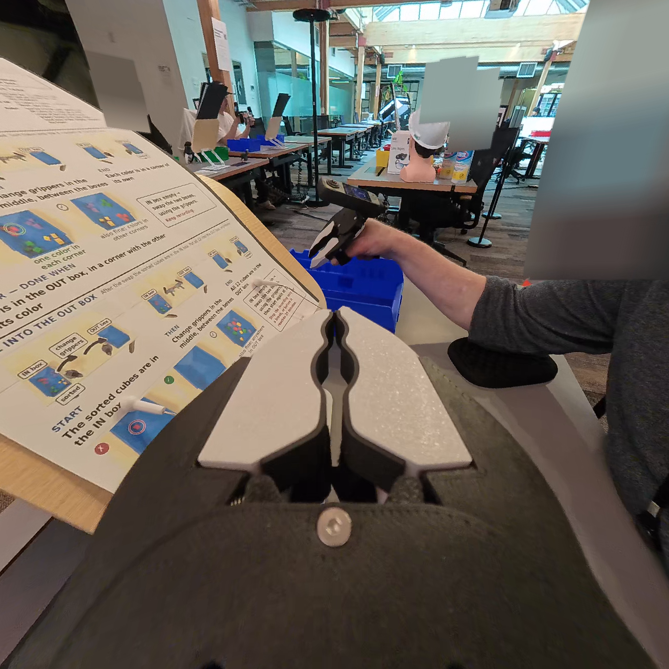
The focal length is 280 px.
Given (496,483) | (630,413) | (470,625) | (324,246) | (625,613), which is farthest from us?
(324,246)

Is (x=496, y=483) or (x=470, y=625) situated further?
(x=496, y=483)

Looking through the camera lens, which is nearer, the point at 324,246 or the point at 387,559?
the point at 387,559

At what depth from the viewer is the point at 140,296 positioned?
0.222 meters

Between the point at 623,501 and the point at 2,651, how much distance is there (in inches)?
26.31

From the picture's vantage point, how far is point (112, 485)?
0.163 metres

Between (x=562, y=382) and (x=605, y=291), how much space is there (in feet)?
0.633

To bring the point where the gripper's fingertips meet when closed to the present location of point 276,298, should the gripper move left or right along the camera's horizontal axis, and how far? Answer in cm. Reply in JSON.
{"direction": "left", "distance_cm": 7.0}

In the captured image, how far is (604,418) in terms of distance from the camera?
0.766m

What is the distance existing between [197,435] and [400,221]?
1.991 m

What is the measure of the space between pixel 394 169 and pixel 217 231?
1.906m

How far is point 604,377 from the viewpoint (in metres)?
1.538

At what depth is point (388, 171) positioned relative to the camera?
188.4 centimetres

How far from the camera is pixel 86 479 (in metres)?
0.157

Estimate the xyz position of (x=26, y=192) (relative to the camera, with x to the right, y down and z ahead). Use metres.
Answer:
(-0.222, -0.102, 0.203)

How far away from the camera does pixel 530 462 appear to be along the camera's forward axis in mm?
64

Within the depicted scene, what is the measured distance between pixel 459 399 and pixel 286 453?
0.049 metres

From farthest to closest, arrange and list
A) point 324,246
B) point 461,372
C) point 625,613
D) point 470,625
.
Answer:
point 324,246
point 461,372
point 625,613
point 470,625

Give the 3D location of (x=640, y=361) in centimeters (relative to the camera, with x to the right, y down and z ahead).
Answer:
(34.9, 3.1, 32.0)

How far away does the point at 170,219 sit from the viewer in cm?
27.6

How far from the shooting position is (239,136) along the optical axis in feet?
10.607

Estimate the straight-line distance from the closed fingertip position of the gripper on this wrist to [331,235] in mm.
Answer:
471

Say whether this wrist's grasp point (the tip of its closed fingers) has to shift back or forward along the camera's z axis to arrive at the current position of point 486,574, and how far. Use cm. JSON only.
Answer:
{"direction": "back", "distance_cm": 9.9}

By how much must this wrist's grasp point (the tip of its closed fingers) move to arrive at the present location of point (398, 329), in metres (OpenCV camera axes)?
(0.142, -0.001, 0.486)

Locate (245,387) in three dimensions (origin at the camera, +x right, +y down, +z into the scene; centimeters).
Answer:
(-2.6, 1.6, 8.2)

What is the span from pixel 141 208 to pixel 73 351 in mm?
152

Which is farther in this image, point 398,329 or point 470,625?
point 398,329
